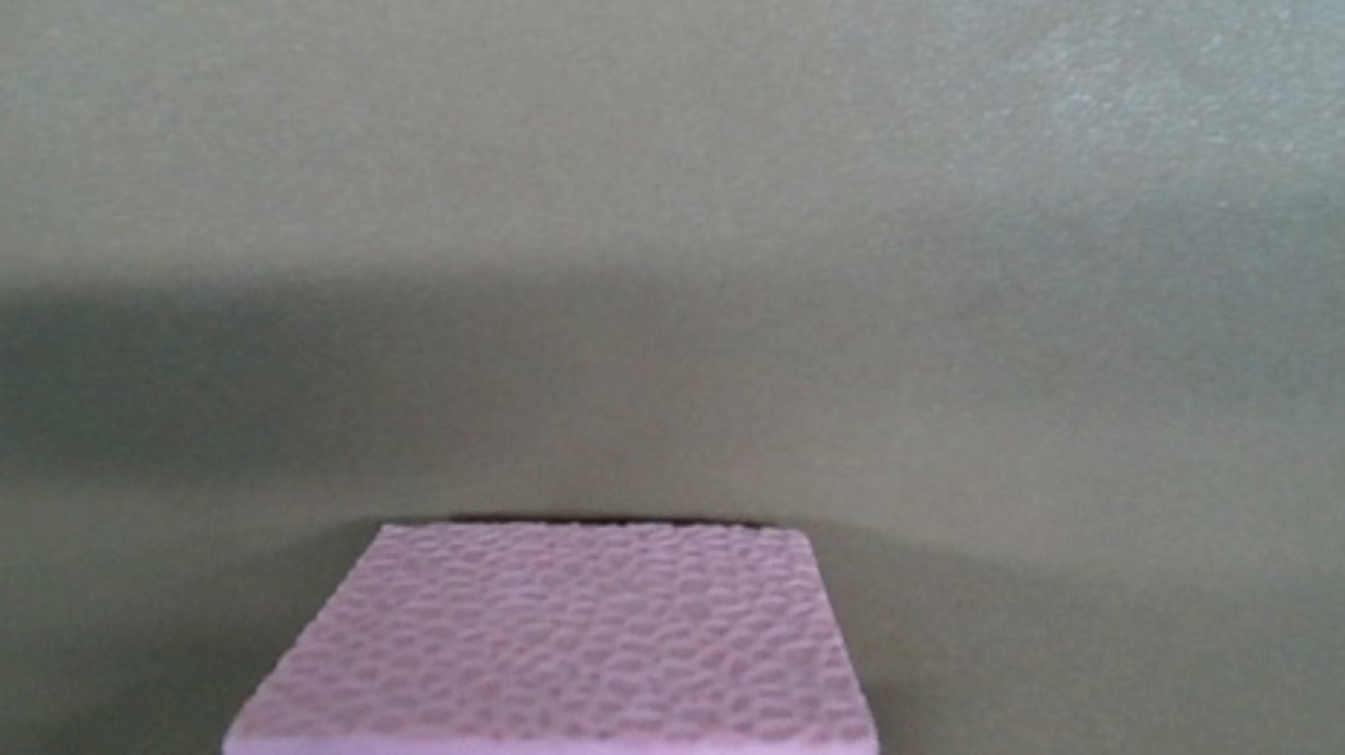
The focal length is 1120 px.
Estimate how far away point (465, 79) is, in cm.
16.2
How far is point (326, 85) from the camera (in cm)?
16.3
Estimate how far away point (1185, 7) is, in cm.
15.5
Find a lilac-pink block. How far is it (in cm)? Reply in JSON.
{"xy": [580, 710], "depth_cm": 10.5}
